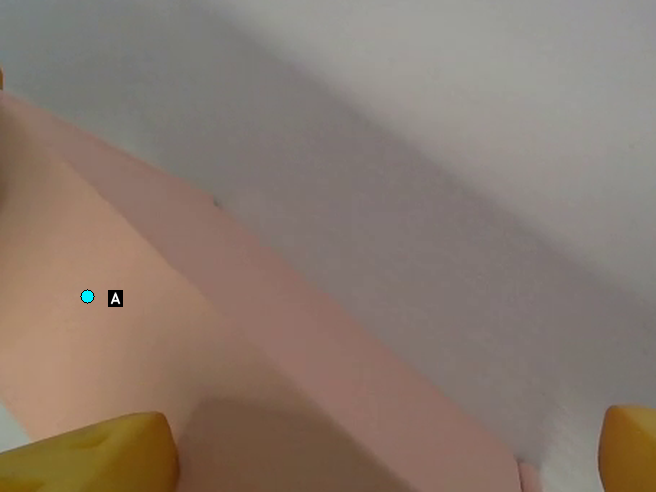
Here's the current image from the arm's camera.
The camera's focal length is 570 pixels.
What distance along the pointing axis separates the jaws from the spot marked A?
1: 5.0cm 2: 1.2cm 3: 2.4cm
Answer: 3
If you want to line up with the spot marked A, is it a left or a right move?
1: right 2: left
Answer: 2
